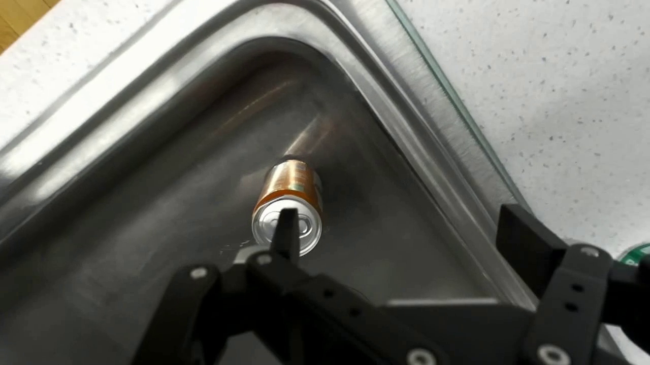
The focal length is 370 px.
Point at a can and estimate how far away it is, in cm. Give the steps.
Location: (292, 188)
Edges: (259, 196), (321, 213)
Apparent size = √((321 − 259)² + (213 − 196)²) = 64 px
Real size ≈ 5.2 cm
Depth = focal length × real size / apparent size = 370 × 5.2 / 64 = 30.1 cm
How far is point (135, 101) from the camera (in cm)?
23.8
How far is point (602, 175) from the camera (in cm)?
26.6
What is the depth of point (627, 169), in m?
0.27
